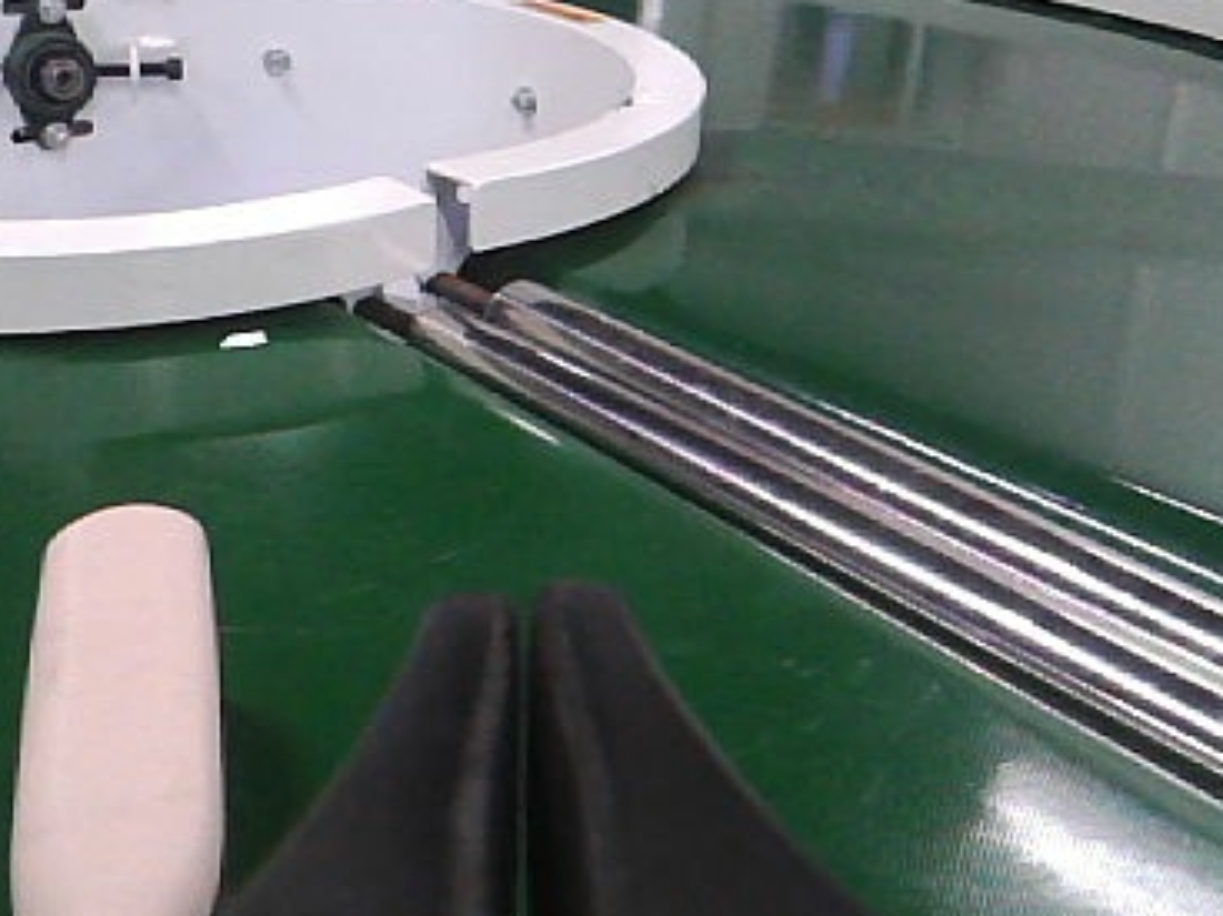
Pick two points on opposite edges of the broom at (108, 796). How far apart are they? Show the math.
Real span: about 3.8 cm
Endpoints: (14, 796), (224, 796)
Span in the image = 224 - 14 = 210 px
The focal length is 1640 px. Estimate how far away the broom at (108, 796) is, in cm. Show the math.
Distance = focal length * real span / span in the image = 1640 * 3.8 / 210 = 29.7 cm
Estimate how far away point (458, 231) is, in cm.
70.7
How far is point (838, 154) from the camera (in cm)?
92.5
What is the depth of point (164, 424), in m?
0.569
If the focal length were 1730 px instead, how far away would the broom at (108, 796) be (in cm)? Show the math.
Distance = focal length * real span / span in the image = 1730 * 3.8 / 210 = 31.3 cm
